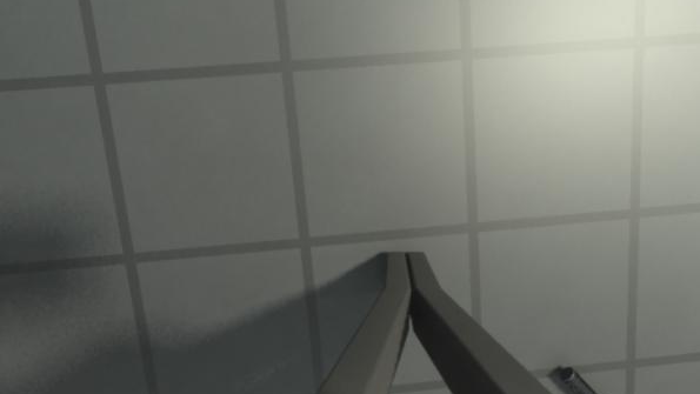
Straight-line range from the fingertips to point 238,81: 83 millimeters.
For the arm to point straight at point 327,24, its up/down shift in the gripper's own frame is 80 millimeters up.
Point 327,24 lies ahead of the gripper tips, along the gripper axis, by 12 millimeters.
